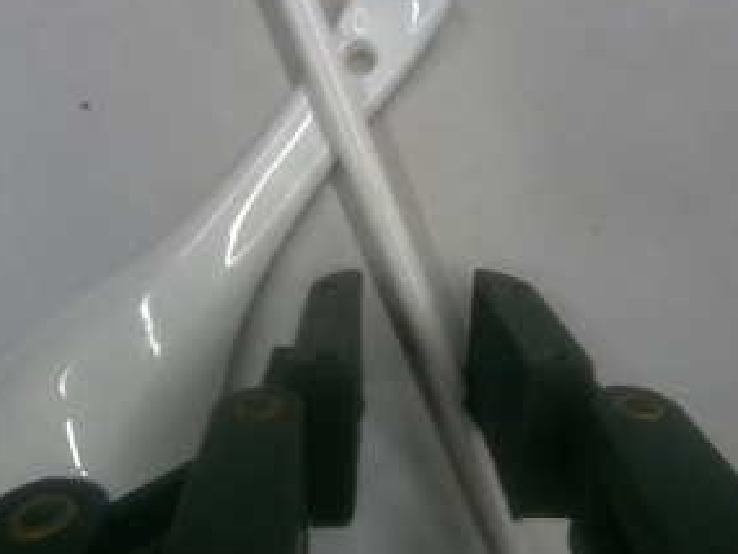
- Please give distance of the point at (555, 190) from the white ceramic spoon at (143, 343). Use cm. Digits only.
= 8.3
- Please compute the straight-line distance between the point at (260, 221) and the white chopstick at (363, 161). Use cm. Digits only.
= 2.4
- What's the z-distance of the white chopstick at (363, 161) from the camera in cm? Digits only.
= 11.2
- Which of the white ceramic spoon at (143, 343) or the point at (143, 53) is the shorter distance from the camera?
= white ceramic spoon at (143, 343)
